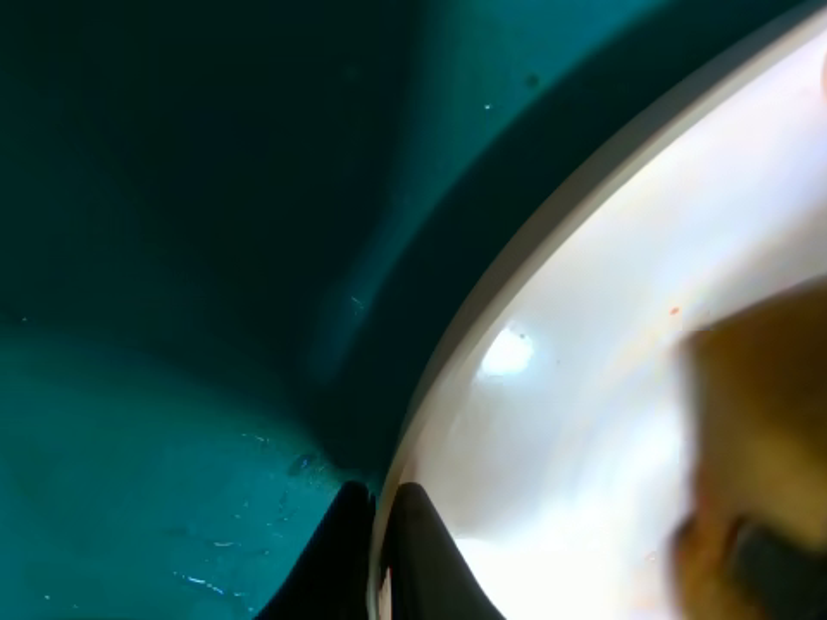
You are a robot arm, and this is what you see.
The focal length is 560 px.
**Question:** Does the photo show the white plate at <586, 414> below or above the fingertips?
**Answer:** above

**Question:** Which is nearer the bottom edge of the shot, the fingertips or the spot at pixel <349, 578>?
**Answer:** the spot at pixel <349, 578>

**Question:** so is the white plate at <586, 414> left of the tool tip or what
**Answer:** no

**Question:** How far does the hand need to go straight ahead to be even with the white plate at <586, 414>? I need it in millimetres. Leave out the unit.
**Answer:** 11

